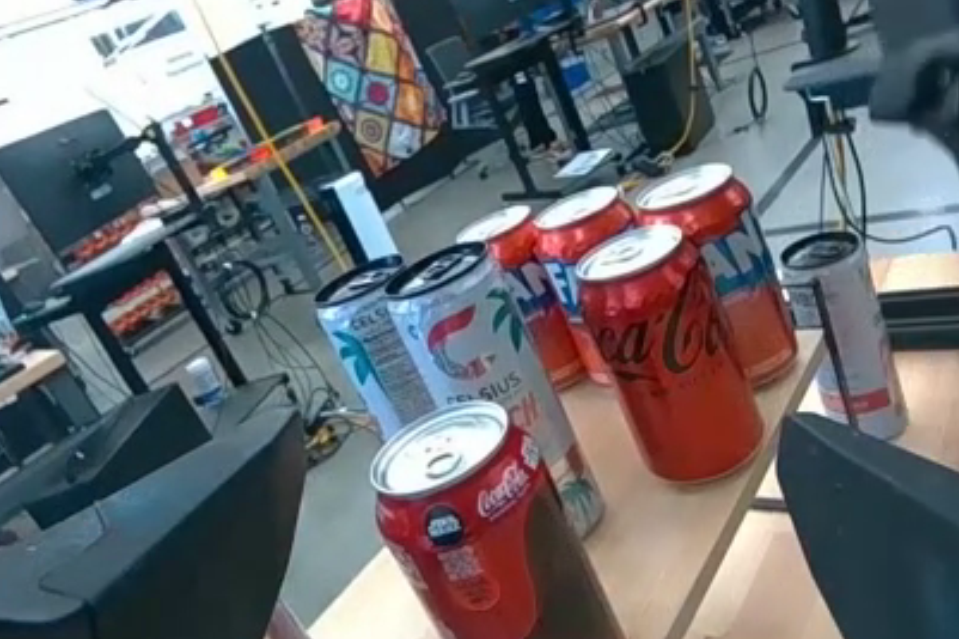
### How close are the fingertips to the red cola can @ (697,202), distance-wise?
33.4 cm

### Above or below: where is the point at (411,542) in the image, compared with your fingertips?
below

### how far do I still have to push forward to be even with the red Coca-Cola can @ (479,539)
12.1 cm

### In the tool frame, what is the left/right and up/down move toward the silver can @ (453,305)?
left: 2.0 cm, down: 6.1 cm

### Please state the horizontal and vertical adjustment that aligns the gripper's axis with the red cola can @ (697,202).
right: 10.9 cm, down: 3.3 cm

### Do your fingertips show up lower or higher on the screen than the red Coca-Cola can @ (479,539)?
higher

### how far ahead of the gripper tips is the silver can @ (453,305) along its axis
22.8 cm

